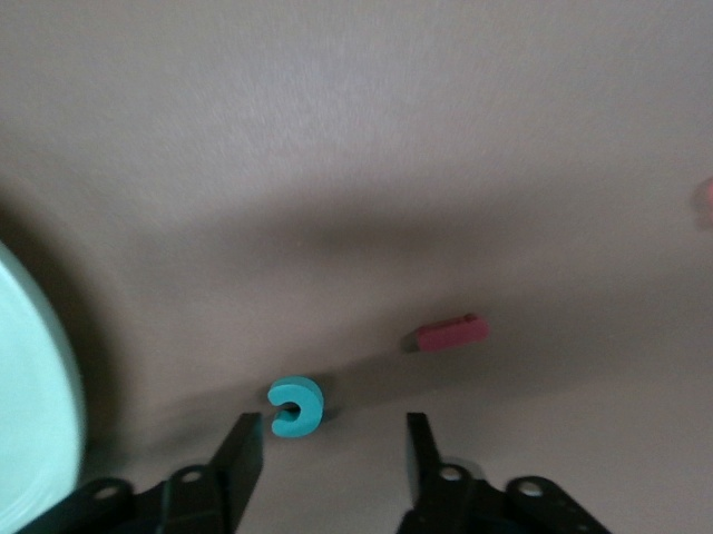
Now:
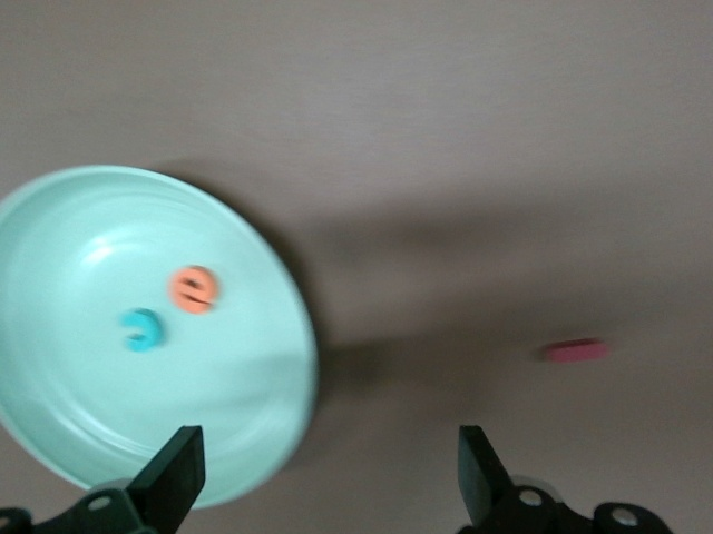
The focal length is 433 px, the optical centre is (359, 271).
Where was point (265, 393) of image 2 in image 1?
[30, 440]
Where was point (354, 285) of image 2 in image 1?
[141, 274]
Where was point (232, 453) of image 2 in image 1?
out of view
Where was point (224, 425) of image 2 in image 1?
out of view
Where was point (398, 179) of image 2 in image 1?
[178, 119]
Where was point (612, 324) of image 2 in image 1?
[488, 295]
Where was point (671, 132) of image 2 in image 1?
[529, 36]
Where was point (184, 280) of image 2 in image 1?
out of view
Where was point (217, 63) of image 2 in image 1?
out of view
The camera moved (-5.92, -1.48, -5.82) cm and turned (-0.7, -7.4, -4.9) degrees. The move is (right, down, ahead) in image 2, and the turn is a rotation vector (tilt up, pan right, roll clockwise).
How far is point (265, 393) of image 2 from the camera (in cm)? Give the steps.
Same point in image 1: (30, 440)
Lens distortion: small
Corrected for the turn = (30, 440) rotated by (0.7, 7.4, 4.9) degrees = (100, 396)
Parallax in x = 100 - 265 = -165 px
Pixels from centre = 100 - 359 = -259 px
Depth = (focal length * move right - pixels from centre * move ahead) / parallax = (433 * (-5.92) - (-259) * (-5.82)) / (-165) = (-2563.36 - 1507.38) / (-165) = -4070.74 / (-165) = 24.7 cm
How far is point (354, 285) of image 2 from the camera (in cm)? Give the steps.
Same point in image 1: (141, 274)
Lens distortion: small
Corrected for the turn = (141, 274) rotated by (0.7, 7.4, 4.9) degrees = (208, 253)
Parallax in x = 208 - 354 = -146 px
Pixels from centre = 208 - 359 = -151 px
Depth = (focal length * move right - pixels from centre * move ahead) / parallax = (433 * (-5.92) - (-151) * (-5.82)) / (-146) = (-2563.36 - 878.82) / (-146) = -3442.18 / (-146) = 23.6 cm
